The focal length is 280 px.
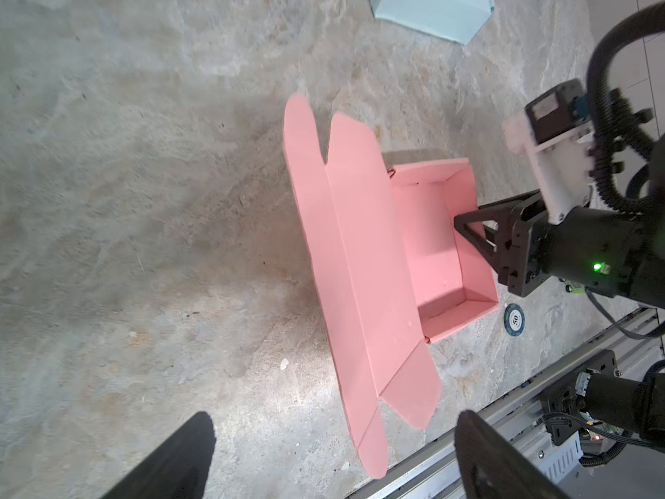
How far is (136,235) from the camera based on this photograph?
0.674 ft

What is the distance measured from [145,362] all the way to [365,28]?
0.367m

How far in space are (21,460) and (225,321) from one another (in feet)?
0.452

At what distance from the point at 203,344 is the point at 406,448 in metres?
0.228

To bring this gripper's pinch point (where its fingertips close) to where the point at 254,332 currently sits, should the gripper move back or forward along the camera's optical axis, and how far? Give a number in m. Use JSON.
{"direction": "forward", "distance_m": 0.140}

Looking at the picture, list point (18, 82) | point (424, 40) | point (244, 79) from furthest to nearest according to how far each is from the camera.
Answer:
point (424, 40) > point (244, 79) > point (18, 82)

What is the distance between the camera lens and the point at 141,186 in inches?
8.29

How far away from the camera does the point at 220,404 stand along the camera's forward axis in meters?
0.214

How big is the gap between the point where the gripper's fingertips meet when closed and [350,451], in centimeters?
20.6

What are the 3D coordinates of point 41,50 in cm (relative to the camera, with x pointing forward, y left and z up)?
(19.6, 19.6, 12.6)

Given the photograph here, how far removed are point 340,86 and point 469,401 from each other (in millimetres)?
364

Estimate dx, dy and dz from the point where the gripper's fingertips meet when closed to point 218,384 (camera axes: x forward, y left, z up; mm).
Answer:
(124, 90, -44)

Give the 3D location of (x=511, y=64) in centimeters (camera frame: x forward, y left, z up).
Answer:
(43.2, -26.9, 25.7)

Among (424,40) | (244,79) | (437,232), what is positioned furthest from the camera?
(424,40)

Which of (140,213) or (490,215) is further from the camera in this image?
(490,215)

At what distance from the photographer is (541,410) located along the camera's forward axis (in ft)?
1.232

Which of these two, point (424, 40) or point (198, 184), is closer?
point (198, 184)

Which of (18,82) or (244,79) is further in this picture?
(244,79)

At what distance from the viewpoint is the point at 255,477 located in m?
0.218

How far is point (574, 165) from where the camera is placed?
212 millimetres

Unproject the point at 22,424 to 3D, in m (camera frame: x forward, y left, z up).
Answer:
(0.167, 0.193, -0.101)

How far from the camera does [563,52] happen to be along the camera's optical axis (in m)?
0.503

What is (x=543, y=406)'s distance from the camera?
374 millimetres

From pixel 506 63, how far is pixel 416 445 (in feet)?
1.641

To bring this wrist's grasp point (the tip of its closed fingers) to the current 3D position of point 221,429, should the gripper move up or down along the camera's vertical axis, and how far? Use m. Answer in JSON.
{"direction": "down", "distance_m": 0.076}

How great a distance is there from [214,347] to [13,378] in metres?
0.116

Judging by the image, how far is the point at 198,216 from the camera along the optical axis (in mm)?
224
